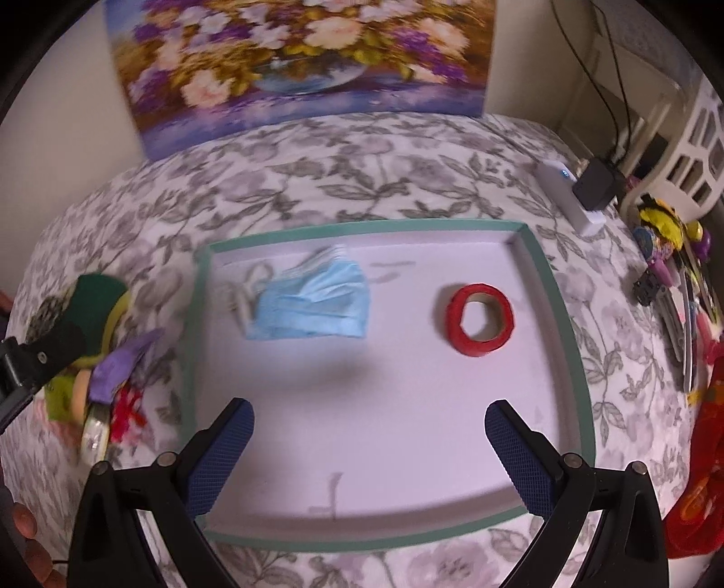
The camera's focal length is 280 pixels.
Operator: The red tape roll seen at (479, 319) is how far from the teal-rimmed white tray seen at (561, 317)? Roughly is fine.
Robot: It's about 73 mm.
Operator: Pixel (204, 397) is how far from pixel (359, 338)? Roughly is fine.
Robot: It's about 129 mm.
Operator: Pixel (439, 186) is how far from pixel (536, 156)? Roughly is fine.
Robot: It's about 220 mm.
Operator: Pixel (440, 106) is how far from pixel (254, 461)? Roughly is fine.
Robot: It's about 511 mm.
